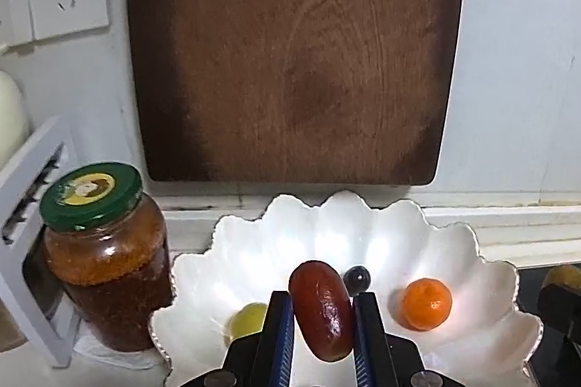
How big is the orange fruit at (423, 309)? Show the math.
True size ≈ 4.6 cm
Endpoints: (419, 331), (431, 278)
Size in pixels = √((431 - 419)² + (331 - 278)²) = 54 px
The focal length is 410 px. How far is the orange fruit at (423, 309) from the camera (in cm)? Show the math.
Distance from the camera = focal length · true size / size in pixels = 410 · 4.6 / 54 = 34.9 cm
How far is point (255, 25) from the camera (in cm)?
29.5
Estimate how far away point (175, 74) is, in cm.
31.1
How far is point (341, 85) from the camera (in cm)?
32.5
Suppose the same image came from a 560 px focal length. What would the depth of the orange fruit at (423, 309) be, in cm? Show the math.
Distance from the camera = focal length · true size / size in pixels = 560 · 4.6 / 54 = 47.7 cm
